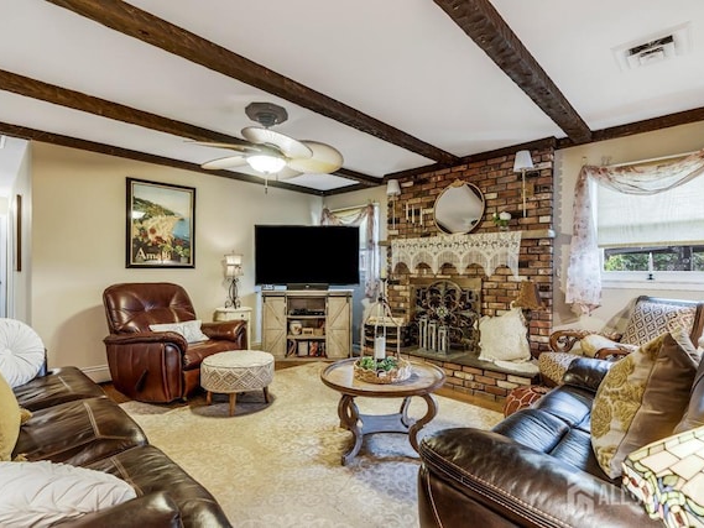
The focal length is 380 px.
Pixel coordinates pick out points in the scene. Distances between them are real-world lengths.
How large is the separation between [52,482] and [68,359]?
3613mm

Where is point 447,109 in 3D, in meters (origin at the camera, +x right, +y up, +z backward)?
(0.73, 1.18, -2.91)

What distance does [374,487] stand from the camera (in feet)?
6.59

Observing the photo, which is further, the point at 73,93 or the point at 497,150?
the point at 497,150

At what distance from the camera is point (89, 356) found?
389 centimetres

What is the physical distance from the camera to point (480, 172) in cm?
401

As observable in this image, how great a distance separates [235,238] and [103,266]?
1499 millimetres

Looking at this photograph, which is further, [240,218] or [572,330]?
[240,218]

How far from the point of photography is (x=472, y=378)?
3.52 meters

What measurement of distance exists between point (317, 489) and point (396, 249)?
10.1 feet

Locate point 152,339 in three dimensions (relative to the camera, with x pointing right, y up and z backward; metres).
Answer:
(-1.58, -0.60, -3.11)

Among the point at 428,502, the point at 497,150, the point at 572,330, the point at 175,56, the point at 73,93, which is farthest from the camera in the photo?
the point at 497,150

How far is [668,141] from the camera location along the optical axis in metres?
2.96

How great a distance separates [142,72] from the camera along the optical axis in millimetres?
2425

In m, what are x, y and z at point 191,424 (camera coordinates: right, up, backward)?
(-1.17, -1.17, -2.83)

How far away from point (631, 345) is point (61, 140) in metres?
5.09

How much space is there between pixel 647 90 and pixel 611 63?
571 millimetres

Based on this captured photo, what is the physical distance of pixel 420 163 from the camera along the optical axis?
4.42 meters

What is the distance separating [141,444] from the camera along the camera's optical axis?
161 centimetres

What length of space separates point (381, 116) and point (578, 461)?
102 inches

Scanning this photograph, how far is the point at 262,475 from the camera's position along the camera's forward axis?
2134 millimetres

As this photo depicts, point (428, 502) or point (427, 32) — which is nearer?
point (428, 502)

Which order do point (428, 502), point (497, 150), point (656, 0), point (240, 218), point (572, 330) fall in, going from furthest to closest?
point (240, 218) → point (497, 150) → point (572, 330) → point (656, 0) → point (428, 502)
